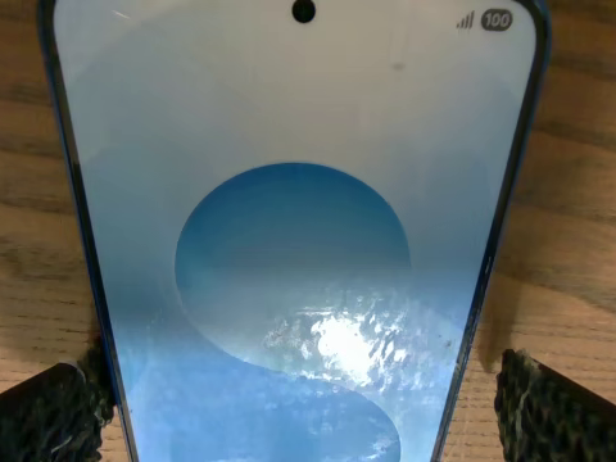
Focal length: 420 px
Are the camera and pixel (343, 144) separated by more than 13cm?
No.
